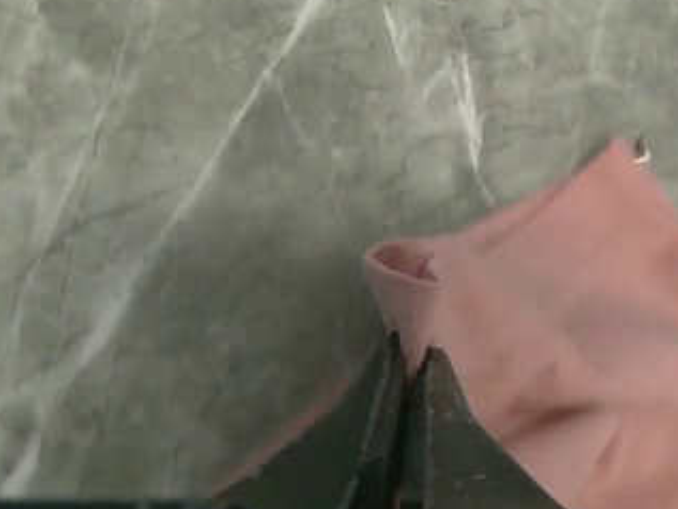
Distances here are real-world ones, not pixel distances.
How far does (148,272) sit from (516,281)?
3.79 inches

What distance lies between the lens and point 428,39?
0.23 meters

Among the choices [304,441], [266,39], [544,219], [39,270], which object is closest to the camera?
[304,441]

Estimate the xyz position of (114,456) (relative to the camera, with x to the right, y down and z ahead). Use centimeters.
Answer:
(-4.9, 4.4, 19.1)

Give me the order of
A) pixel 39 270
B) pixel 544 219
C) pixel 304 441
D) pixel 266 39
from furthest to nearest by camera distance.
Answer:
pixel 544 219 > pixel 266 39 > pixel 39 270 > pixel 304 441

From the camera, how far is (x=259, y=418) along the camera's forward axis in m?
0.20

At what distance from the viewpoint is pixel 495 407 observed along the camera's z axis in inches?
8.53

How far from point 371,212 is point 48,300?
0.08 metres

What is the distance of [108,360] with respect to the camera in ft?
0.63

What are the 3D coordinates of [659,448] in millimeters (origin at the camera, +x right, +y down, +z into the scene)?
(93, 56, 232)

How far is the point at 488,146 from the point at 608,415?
0.08 m

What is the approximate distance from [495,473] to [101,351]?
0.412 ft

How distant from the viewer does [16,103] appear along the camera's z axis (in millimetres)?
192

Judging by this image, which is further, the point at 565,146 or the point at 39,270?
the point at 565,146

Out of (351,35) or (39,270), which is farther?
(351,35)

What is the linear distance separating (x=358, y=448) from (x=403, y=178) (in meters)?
0.13

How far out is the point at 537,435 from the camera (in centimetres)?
22.0

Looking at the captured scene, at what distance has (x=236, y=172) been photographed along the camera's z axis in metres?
0.21

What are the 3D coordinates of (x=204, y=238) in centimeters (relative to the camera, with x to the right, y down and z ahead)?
(-3.1, -0.4, 20.2)

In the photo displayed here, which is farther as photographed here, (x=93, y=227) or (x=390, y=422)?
(x=93, y=227)

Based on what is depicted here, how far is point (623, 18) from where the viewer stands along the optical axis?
0.25m

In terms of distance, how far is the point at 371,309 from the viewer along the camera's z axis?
0.21 metres

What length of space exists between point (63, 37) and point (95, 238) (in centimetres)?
4.6
